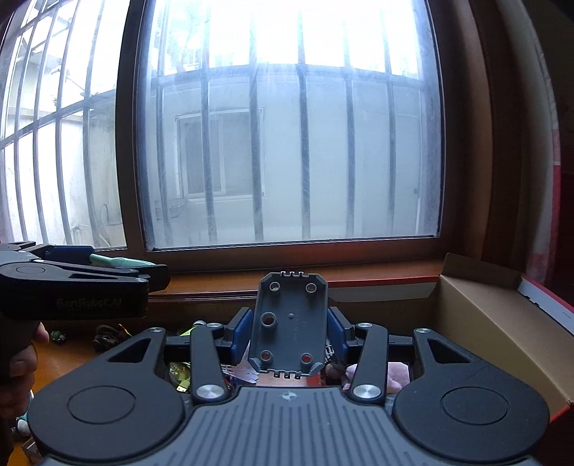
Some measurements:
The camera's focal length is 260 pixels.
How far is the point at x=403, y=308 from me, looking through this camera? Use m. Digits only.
0.419
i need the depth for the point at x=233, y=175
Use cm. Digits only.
54.5
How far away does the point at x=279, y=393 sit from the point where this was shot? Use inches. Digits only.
2.3
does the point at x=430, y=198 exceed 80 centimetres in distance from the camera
Nope
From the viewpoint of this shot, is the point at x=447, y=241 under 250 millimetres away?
Nope
